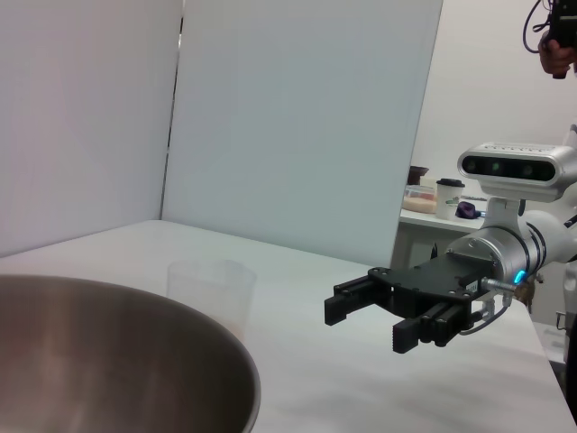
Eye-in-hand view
point (408, 56) range from camera: 843 millimetres
point (87, 261) depth value: 665 millimetres
distance from camera to point (272, 127): 909 millimetres
distance between point (82, 78) and point (462, 409): 589 millimetres
farther of point (462, 409) and point (82, 78): Point (82, 78)
nearer the camera, point (368, 417) or point (196, 210): Point (368, 417)
